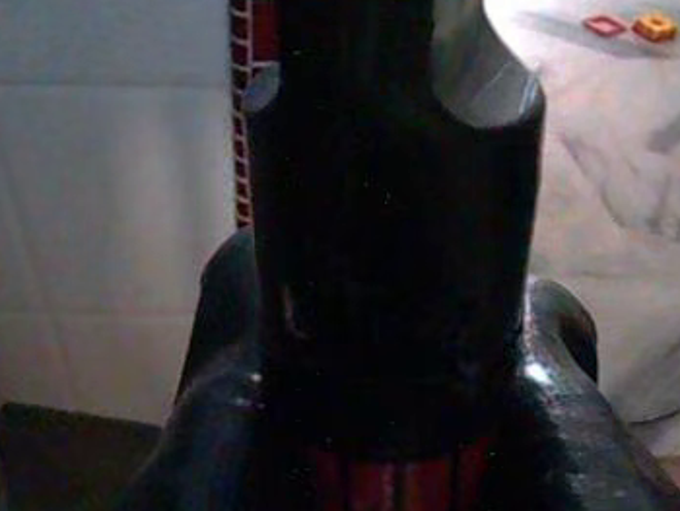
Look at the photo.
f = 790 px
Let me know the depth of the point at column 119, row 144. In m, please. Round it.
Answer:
0.61 m
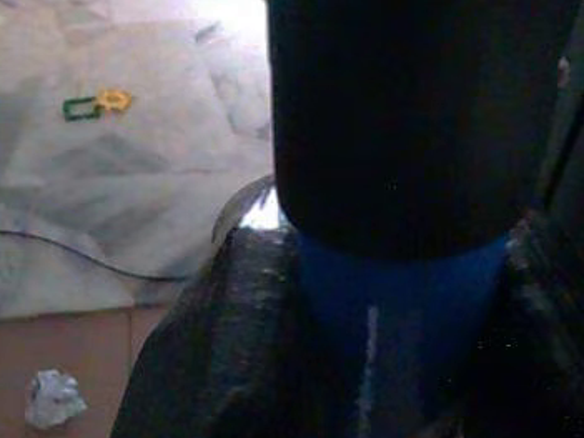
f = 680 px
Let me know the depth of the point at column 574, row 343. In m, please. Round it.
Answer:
0.06 m
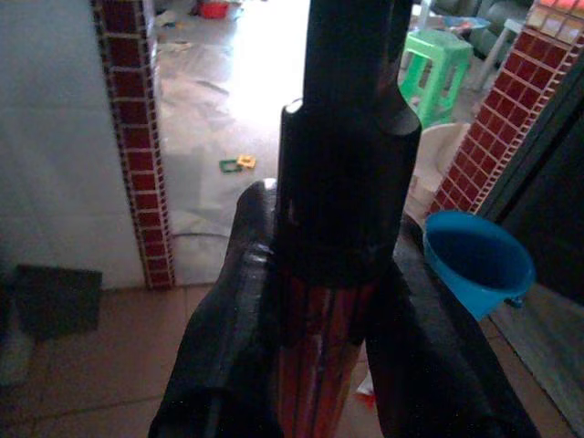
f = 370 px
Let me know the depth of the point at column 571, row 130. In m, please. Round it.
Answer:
0.97 m
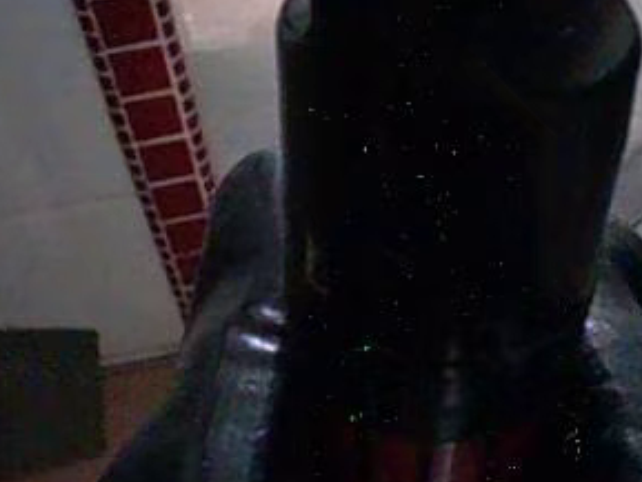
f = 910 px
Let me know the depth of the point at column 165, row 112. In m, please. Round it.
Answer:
0.82 m
